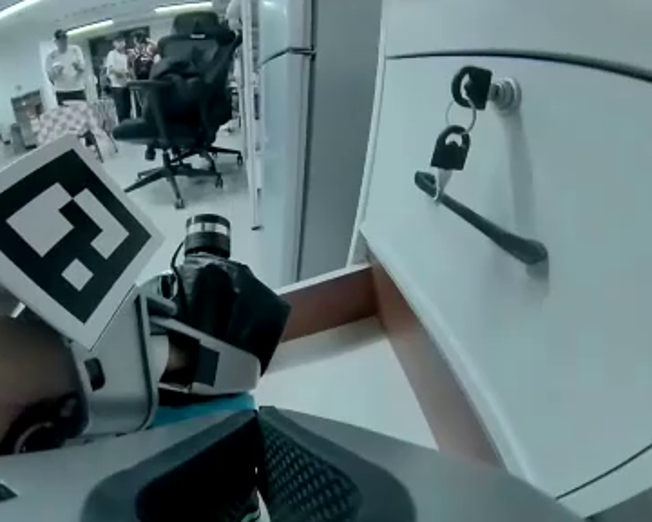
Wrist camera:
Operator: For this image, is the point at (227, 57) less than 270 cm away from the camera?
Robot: yes
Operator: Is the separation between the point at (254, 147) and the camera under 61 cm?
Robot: no
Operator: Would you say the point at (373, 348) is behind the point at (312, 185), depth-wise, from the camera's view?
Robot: no
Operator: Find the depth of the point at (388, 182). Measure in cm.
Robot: 26.7 cm
